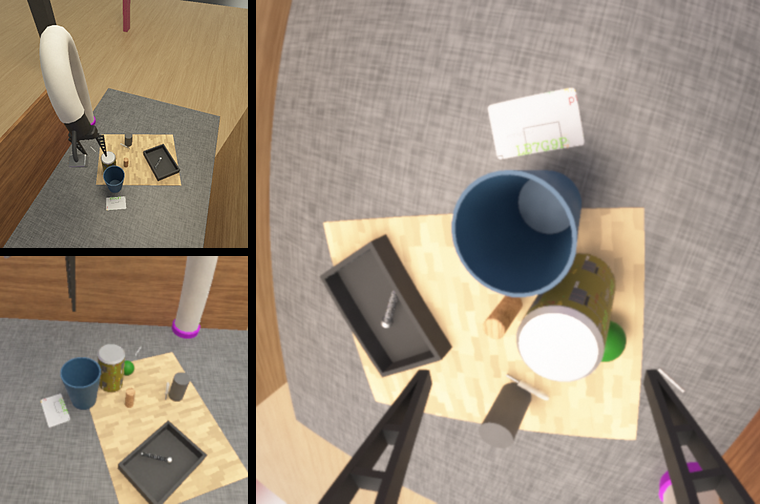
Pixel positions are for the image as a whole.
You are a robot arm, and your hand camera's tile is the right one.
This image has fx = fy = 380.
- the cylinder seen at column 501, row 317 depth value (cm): 35.9
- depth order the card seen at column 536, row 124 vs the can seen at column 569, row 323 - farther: card
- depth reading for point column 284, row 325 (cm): 58.5
